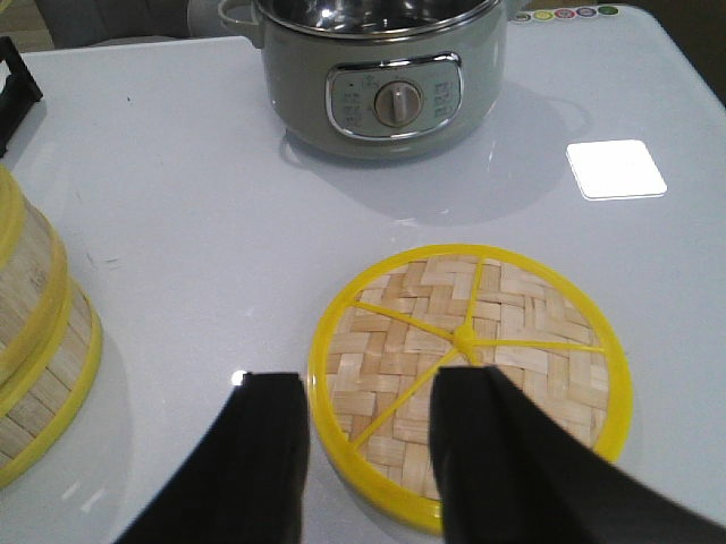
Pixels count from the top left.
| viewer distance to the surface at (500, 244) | 48.8 cm |
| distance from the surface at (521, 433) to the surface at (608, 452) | 30.4 cm |
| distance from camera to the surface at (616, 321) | 42.9 cm |
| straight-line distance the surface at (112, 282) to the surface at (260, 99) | 28.9 cm |
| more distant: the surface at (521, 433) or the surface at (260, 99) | the surface at (260, 99) |
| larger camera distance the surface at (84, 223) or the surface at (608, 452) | the surface at (84, 223) |
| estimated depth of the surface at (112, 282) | 48.6 cm |
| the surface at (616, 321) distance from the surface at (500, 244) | 11.1 cm |
